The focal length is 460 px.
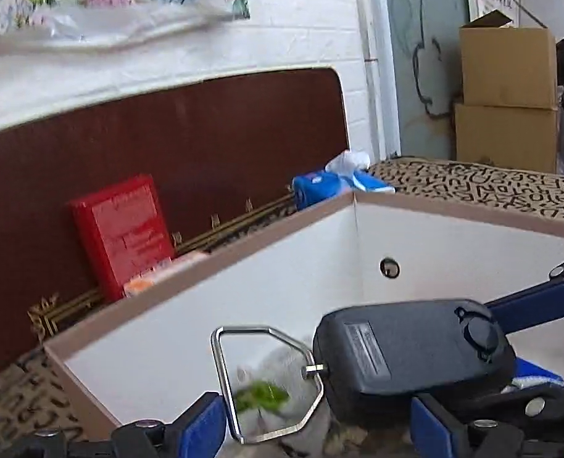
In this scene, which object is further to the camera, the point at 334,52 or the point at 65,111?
the point at 334,52

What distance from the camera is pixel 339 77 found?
94.4cm

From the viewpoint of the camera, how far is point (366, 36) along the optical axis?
1013mm

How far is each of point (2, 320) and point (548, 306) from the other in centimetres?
49.5

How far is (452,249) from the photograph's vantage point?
1.163 ft

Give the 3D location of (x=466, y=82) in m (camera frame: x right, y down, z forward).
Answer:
(0.579, -0.492, 1.372)

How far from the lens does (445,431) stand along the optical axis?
0.100 metres

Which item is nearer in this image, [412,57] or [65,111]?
[65,111]

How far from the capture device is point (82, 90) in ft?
1.675

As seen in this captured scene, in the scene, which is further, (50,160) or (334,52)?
(334,52)

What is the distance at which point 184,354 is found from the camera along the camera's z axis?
0.288 m

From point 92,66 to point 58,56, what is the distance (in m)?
0.049

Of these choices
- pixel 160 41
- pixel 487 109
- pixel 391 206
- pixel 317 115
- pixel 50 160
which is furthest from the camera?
pixel 487 109

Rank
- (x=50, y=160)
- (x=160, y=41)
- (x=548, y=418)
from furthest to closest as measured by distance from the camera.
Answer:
(x=160, y=41), (x=50, y=160), (x=548, y=418)

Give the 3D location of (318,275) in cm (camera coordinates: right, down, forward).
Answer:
(3.0, 3.8, 37.9)

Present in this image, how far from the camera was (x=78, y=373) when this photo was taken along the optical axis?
0.764ft

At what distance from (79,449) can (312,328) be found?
302mm

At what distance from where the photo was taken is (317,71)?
0.817 metres

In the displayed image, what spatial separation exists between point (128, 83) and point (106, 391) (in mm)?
432

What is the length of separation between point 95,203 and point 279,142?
1.166ft

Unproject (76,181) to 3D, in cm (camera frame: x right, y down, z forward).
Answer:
(-23.5, -6.1, 49.7)

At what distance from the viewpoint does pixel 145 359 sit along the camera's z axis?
0.874 feet

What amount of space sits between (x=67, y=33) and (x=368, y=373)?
508mm
